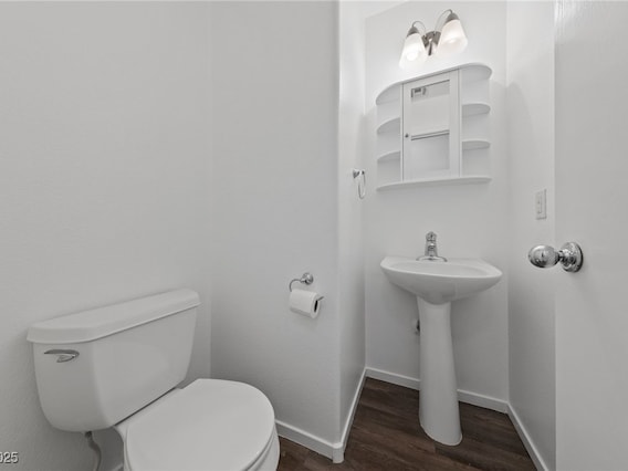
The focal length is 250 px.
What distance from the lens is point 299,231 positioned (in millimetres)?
1105

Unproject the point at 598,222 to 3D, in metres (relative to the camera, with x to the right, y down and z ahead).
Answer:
(0.44, -0.02, 0.39)

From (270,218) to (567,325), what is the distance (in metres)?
1.01

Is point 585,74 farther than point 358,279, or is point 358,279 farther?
point 358,279

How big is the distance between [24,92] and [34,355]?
75cm

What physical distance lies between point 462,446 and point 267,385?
0.93 meters

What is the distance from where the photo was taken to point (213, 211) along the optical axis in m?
1.31

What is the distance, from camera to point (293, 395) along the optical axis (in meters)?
1.14

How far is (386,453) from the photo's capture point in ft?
3.52

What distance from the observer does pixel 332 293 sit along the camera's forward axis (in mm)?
1055

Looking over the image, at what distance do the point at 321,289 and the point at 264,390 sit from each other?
1.99 ft

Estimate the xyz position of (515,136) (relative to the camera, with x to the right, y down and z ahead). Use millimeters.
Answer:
(1015, -499, 1256)

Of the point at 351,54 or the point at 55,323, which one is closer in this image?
the point at 55,323

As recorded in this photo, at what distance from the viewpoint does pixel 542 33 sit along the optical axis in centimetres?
103

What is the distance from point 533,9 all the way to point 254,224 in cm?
157

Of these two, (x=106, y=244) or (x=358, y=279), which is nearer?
(x=106, y=244)

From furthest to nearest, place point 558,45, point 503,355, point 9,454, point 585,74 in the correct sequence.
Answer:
point 503,355
point 9,454
point 558,45
point 585,74

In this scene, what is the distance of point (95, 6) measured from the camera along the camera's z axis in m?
0.84

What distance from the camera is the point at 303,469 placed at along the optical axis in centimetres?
101

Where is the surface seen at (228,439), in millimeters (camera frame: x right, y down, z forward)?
(-235, 556, 664)

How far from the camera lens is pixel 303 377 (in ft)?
3.65

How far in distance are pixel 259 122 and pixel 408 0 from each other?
4.31ft

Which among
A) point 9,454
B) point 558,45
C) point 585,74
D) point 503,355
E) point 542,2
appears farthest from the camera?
point 503,355
